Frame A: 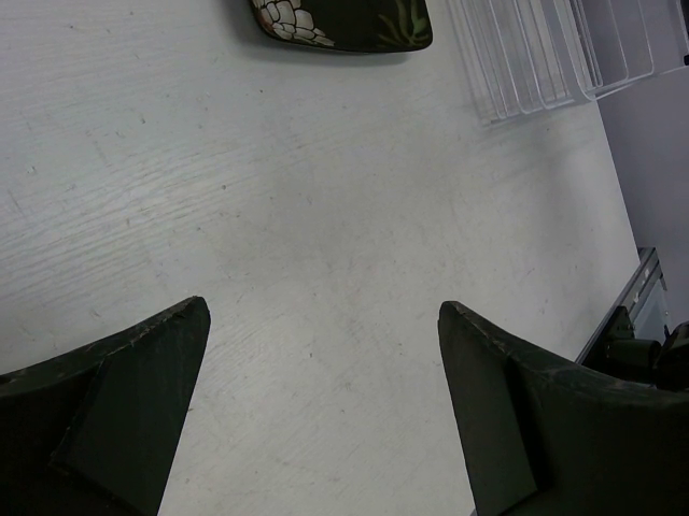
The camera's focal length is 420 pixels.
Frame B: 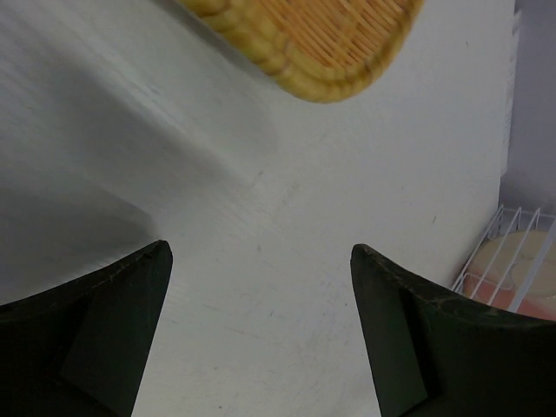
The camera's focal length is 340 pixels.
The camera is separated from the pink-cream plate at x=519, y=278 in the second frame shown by 56.6 centimeters.
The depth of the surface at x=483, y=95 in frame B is 35.4 centimeters.
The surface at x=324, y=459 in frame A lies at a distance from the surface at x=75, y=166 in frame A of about 26.2 centimeters.
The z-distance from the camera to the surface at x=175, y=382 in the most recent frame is 20.7 centimeters.
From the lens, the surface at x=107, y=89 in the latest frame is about 11.7 centimeters away.
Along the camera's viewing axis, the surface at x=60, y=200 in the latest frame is 12.1 centimeters out.
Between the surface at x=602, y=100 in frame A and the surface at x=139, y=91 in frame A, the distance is 75.3 centimeters.
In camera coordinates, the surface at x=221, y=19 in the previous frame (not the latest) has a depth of 29.6 centimeters.
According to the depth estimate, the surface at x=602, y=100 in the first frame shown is 71.3 centimeters from the camera.
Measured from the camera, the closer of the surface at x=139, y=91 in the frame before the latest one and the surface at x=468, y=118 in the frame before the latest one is the surface at x=139, y=91 in the frame before the latest one.
